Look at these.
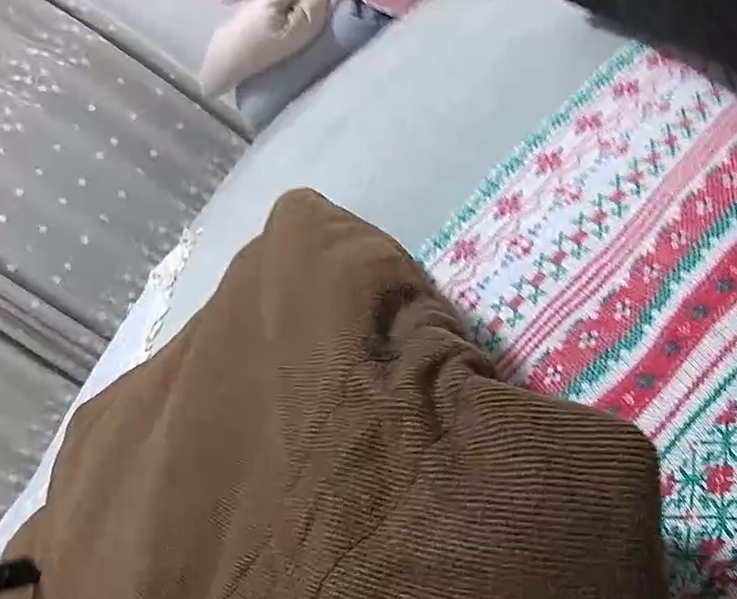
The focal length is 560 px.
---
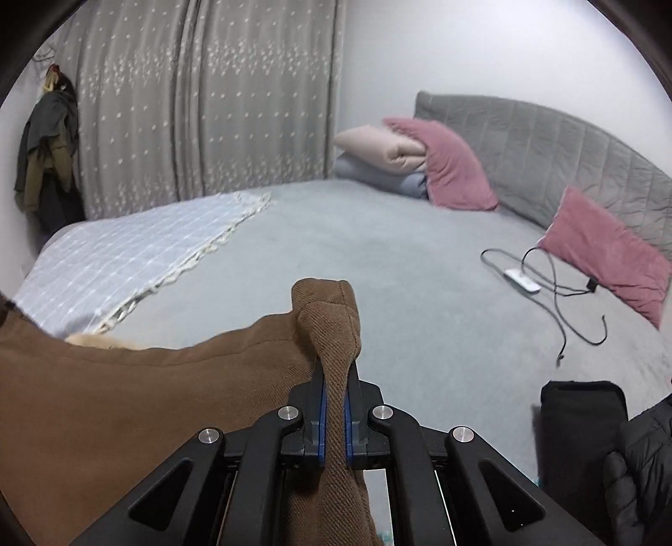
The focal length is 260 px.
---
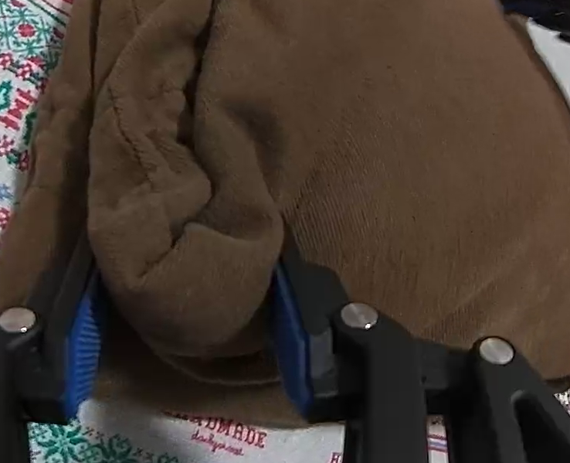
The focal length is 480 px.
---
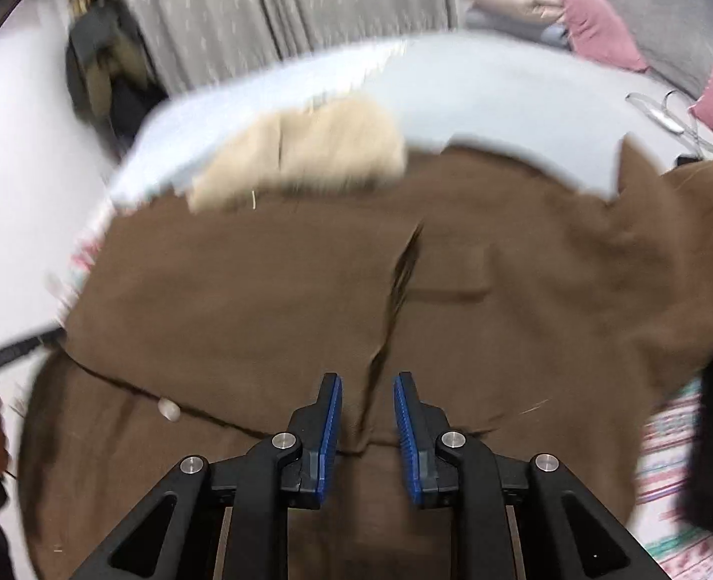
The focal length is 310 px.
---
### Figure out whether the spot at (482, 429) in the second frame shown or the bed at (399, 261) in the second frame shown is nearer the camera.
The spot at (482, 429) in the second frame shown.

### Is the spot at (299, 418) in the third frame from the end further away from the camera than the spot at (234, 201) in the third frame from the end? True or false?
False.

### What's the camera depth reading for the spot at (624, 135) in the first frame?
About 0.7 feet.

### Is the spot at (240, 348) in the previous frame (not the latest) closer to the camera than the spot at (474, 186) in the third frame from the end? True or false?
True.

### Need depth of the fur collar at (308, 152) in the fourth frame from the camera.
About 0.9 feet.

